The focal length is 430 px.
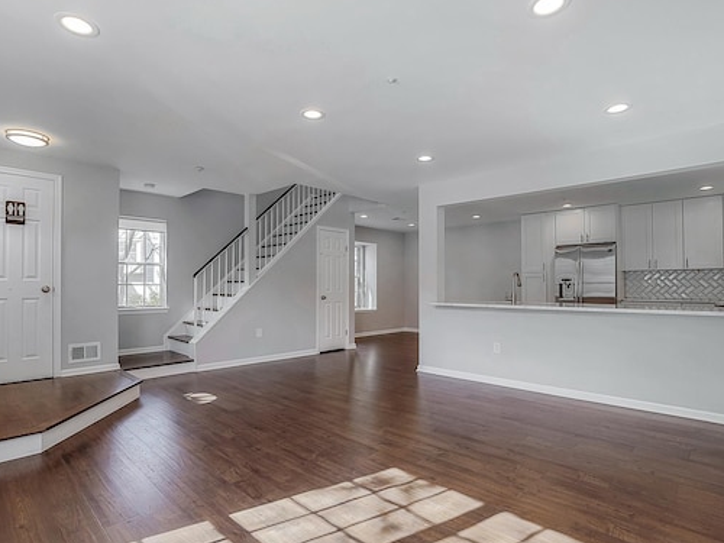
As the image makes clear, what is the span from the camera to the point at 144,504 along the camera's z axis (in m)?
2.28

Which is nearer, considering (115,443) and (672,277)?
(115,443)

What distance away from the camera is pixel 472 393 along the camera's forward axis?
15.3ft

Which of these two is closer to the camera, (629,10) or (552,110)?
(629,10)

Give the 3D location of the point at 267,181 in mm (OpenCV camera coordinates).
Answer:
(-1296, -1217, 5795)

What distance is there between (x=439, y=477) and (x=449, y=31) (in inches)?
102

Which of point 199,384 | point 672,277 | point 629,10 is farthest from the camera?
point 672,277

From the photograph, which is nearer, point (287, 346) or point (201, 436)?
point (201, 436)

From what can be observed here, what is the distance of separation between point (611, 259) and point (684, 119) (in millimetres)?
3200

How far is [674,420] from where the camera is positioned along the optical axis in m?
3.77

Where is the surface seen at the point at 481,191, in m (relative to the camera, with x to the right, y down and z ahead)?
(1.46, -0.97, 5.27)

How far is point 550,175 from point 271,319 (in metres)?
4.37

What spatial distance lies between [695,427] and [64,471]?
482 cm

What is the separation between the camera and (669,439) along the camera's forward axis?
3307mm

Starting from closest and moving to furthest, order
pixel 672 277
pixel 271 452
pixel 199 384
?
pixel 271 452
pixel 199 384
pixel 672 277

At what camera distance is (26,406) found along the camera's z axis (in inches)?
140

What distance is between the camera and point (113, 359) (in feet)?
16.9

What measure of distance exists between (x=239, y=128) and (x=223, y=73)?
3.31 feet

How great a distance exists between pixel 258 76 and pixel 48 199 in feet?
11.3

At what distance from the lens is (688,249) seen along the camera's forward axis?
5.86 m

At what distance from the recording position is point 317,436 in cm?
334

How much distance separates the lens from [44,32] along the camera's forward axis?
2356mm

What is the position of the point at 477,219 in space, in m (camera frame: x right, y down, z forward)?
(2.31, -1.04, 8.62)
